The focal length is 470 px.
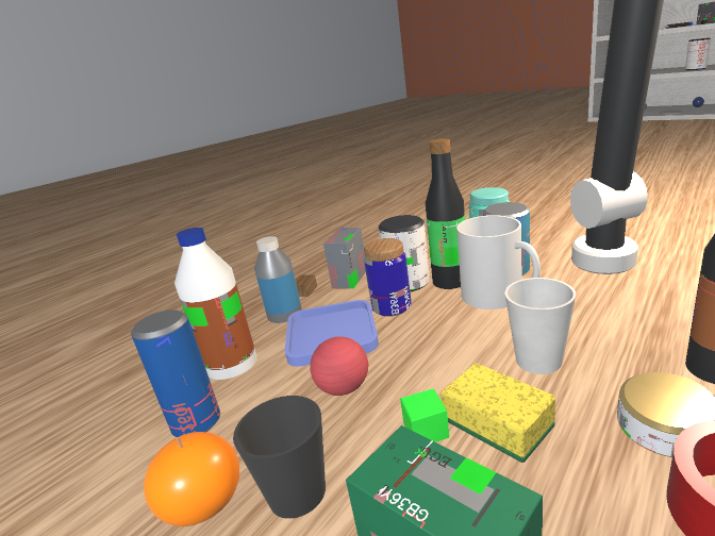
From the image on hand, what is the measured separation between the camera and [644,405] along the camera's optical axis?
0.403m

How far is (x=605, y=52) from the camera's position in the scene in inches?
78.18

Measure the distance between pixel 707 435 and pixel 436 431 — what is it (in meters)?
0.227

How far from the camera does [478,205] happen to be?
2.599ft

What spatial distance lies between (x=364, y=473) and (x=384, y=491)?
23mm

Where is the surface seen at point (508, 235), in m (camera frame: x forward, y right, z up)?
(0.622, 0.207, 0.044)

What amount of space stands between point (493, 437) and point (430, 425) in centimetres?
6.0

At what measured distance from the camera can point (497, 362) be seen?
0.554 meters

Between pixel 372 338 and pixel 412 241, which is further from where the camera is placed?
pixel 412 241

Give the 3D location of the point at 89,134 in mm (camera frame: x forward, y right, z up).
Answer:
(2389, -1267, 639)

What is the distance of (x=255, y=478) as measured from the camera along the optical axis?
39.1 cm

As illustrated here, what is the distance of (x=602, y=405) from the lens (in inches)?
18.07

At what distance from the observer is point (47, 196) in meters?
1.997

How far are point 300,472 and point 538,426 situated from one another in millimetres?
217

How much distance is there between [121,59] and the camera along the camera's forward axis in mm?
2445

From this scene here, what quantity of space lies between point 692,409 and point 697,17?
2.077m

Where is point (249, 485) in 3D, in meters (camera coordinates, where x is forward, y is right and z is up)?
(0.452, -0.099, -0.204)

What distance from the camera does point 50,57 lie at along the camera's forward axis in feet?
7.303

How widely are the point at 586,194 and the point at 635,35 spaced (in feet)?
0.726
